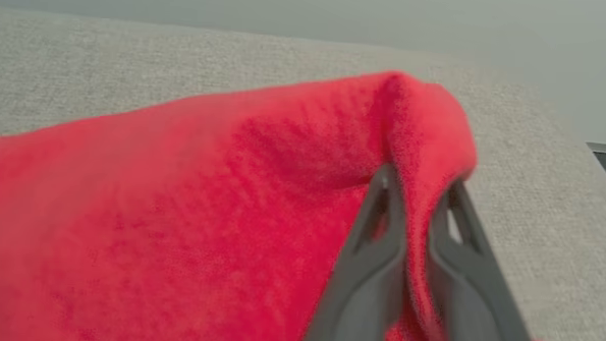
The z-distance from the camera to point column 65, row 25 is 28.1 cm.
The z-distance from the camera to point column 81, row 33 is 27.9 cm.
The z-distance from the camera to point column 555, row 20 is 53.5 cm.
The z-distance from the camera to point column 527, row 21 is 53.8 cm.
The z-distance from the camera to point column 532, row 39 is 55.7 cm.
